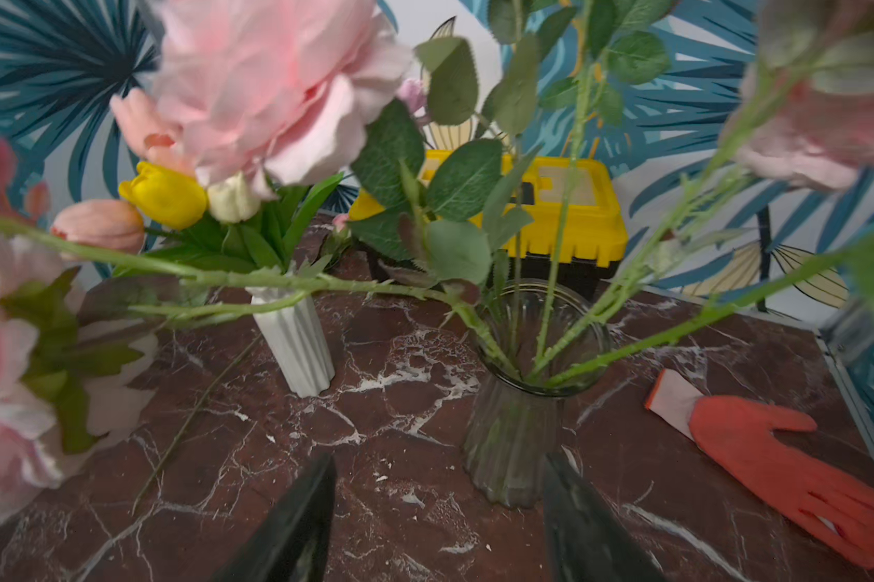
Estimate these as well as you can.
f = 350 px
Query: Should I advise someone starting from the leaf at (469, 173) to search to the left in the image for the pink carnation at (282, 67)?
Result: Yes.
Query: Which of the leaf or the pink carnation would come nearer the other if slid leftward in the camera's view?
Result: The leaf.
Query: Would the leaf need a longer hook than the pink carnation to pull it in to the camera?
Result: Yes.
